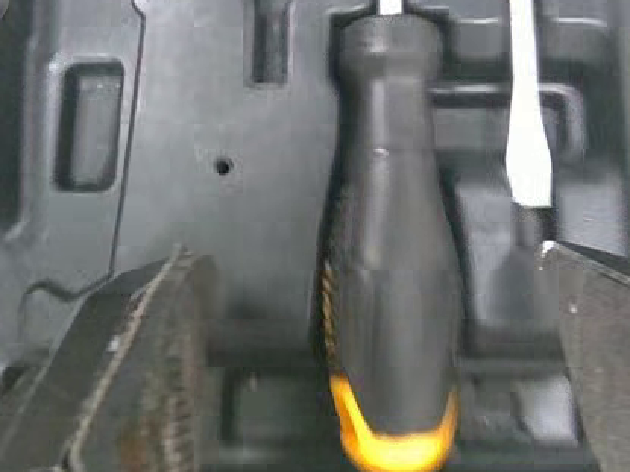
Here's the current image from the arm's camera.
> how far the slotted black-handled screwdriver at pixel column 389, row 290 from point column 592, row 290
[A] 0.04 m
[B] 0.07 m
A
> how far point column 141, row 436 from point column 64, row 237
[A] 0.07 m
[B] 0.04 m
A
> how far point column 120, row 349 from point column 87, row 126
[A] 0.08 m
[B] 0.16 m
A
> how far point column 450, row 462 from point column 169, row 152
[A] 0.04 m
[B] 0.02 m
[C] 0.05 m
[D] 0.08 m
D
> Could you estimate how far the slotted black-handled screwdriver at pixel column 389, row 290 is from the camera?
[A] 0.02 m
[B] 0.11 m
[C] 0.06 m
[D] 0.04 m
B
> For this image, is the camera closer to point column 87, row 126 or not, when compared with point column 120, row 349?
[A] Yes
[B] No
B
